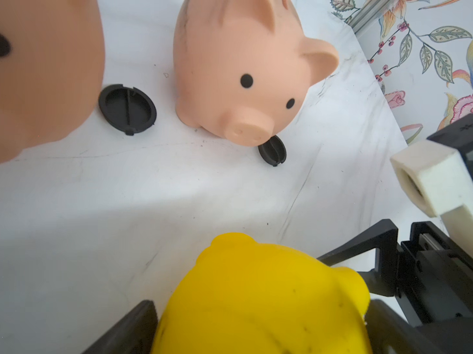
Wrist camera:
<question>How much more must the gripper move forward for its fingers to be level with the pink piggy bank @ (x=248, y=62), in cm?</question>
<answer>Approximately 8 cm.</answer>
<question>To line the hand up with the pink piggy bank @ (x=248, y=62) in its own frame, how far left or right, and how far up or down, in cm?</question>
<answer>Left by 1 cm, up by 9 cm.</answer>
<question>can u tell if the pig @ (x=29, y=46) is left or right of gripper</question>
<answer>Left.</answer>
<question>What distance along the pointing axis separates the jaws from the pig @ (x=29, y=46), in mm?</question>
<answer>Approximately 16 mm.</answer>
